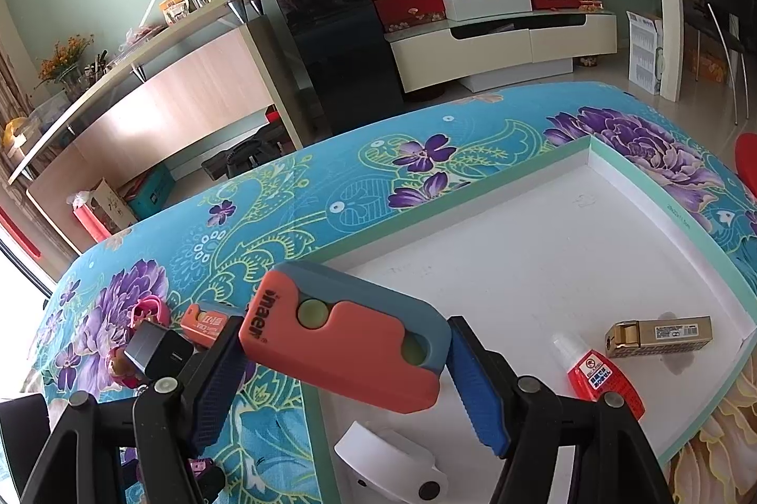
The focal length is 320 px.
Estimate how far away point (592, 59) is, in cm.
114.0
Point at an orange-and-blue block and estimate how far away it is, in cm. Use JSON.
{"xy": [346, 344], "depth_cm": 9.8}
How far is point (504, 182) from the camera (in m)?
0.233
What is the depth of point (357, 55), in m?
1.066
